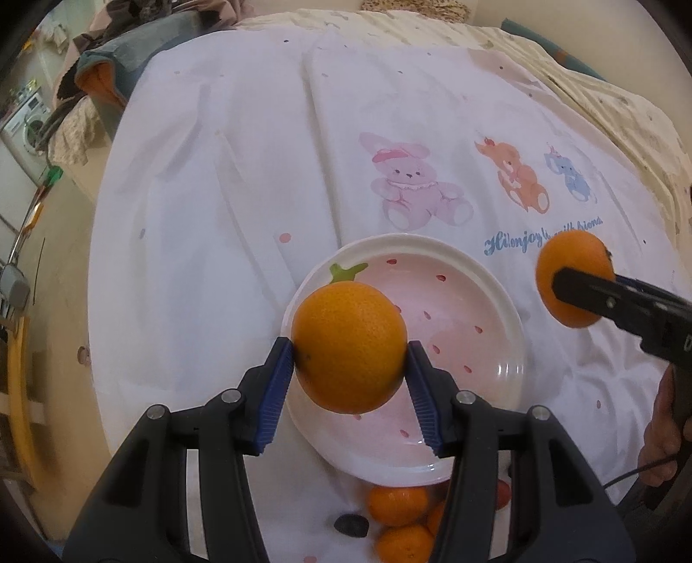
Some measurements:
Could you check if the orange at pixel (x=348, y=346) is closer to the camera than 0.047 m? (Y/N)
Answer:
N
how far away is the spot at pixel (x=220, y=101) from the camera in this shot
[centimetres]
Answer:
29.7 cm
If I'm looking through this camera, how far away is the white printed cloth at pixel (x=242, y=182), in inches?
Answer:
9.8 in
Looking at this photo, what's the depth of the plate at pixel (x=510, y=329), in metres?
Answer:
0.198 m
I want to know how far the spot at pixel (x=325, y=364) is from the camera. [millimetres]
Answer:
103 mm
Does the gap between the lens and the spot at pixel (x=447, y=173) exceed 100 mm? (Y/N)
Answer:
Y
